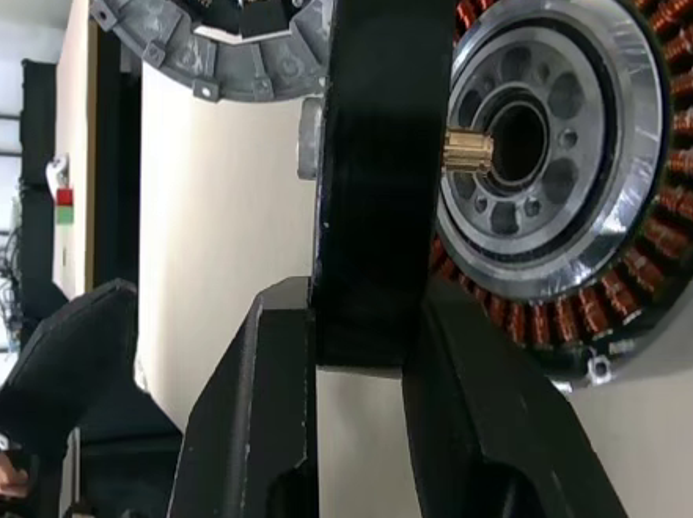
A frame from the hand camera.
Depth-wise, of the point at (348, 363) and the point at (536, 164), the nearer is the point at (348, 363).
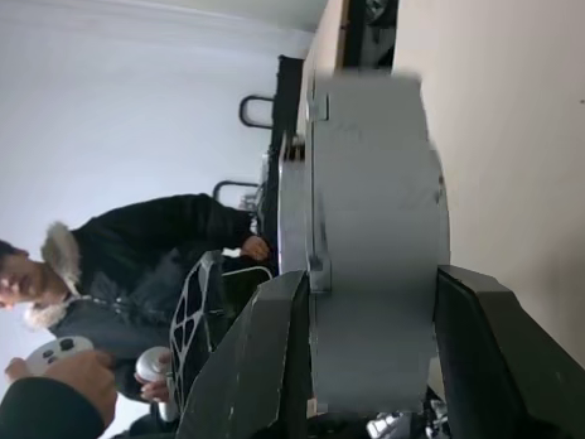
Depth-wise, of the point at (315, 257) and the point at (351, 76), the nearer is the point at (315, 257).
